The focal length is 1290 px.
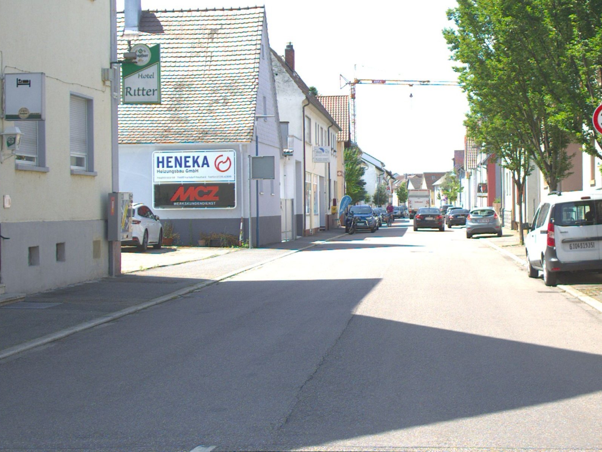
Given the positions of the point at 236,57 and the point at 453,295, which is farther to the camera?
the point at 236,57

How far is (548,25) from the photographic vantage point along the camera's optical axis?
2302 cm

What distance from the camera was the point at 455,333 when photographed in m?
15.6

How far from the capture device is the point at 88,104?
2622cm

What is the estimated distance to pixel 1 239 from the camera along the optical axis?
2116cm

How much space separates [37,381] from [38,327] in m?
5.09

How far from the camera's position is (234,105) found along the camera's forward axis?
48394mm

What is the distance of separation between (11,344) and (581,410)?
291 inches

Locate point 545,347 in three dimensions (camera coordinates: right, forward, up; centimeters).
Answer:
(269, 1416, -132)

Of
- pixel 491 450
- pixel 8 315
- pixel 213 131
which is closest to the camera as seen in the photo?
pixel 491 450

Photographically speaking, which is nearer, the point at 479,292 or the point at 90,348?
the point at 90,348

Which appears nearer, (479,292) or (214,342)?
(214,342)

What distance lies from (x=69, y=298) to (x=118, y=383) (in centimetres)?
1046

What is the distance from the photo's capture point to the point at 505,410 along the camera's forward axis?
9.79m

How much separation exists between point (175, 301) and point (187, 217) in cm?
2547

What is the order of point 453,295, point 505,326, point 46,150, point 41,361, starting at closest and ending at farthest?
point 41,361
point 505,326
point 453,295
point 46,150

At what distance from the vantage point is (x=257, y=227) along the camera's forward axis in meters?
47.2

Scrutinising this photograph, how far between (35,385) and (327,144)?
2353 inches

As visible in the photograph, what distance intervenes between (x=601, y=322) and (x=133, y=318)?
22.0 feet

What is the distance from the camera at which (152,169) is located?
47696 millimetres

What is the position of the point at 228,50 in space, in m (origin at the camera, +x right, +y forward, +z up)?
(-2.80, 49.98, 6.76)

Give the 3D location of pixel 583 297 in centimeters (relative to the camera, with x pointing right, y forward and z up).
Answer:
(472, 2154, -118)

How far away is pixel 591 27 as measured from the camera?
22.1m
